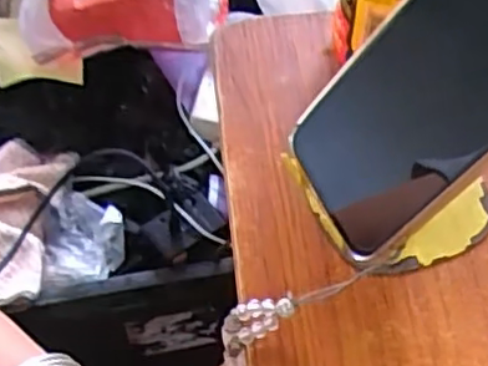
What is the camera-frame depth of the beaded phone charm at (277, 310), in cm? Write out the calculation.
Edges: (224, 358), (373, 267)
Actual size across the line of sight ≈ 8.2 cm
Size in the image = √((373 − 224)² + (358 − 267)²) = 175 px
Focal length ≈ 760 px
Depth = focal length × actual size ÷ size in the image = 760 × 8.2 ÷ 175 = 35.6 cm
